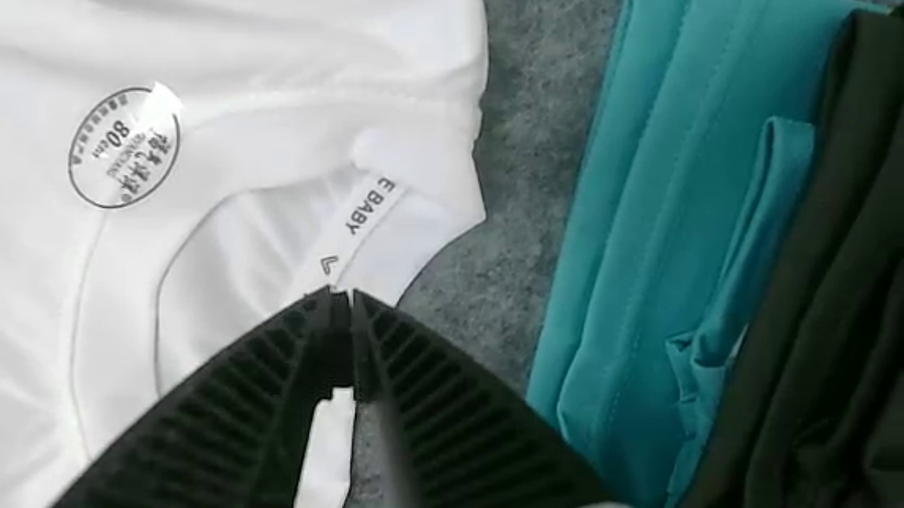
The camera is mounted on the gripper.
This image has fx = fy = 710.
The estimated length of the round sticker is 0.034 meters.
From where the picture was taken, the round sticker is about 0.166 meters away.
From the image, the width of the round sticker is estimated at 0.022 meters.
